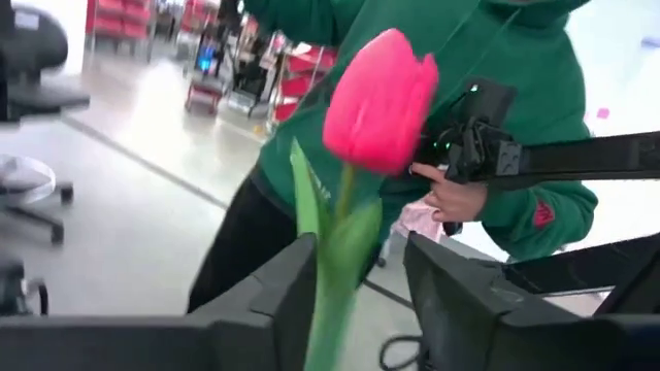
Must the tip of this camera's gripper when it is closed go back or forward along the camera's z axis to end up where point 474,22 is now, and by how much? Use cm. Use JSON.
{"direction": "forward", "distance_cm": 33.5}

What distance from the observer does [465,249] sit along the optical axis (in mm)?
3257

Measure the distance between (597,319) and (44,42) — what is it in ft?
6.817

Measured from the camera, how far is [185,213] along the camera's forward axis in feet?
7.242

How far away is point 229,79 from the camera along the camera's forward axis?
483.2 centimetres

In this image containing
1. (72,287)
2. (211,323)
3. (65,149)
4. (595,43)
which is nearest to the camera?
(211,323)

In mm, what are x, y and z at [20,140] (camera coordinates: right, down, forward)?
(-2122, -327, 2243)

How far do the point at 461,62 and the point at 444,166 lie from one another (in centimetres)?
15.6

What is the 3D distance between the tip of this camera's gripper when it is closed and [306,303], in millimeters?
31

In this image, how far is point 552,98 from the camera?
46.0 cm

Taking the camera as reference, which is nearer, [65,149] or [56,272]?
[56,272]

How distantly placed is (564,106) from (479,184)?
0.640 ft

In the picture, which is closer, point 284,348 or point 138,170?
point 284,348

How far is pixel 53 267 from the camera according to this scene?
4.762 ft

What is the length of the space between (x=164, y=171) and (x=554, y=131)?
2.665m

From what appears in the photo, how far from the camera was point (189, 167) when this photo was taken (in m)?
2.801

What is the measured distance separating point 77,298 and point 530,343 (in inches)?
69.21

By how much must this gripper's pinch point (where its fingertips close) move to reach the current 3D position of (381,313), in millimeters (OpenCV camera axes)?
(287, 752, 1948)

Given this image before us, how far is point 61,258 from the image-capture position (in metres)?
1.513

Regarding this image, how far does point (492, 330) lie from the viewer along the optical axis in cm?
5.9

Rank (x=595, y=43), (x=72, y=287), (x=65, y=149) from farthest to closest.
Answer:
(x=595, y=43), (x=65, y=149), (x=72, y=287)

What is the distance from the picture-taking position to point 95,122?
115.12 inches

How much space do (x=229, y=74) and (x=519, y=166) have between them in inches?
199.31

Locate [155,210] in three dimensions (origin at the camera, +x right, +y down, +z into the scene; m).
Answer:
(-1.128, 0.139, 2.111)

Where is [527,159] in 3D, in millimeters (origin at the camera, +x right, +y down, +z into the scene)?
(201, -31, 343)

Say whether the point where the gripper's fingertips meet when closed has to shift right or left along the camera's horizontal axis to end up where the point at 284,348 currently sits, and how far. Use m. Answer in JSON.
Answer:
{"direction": "left", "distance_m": 0.020}

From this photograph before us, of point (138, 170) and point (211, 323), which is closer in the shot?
point (211, 323)
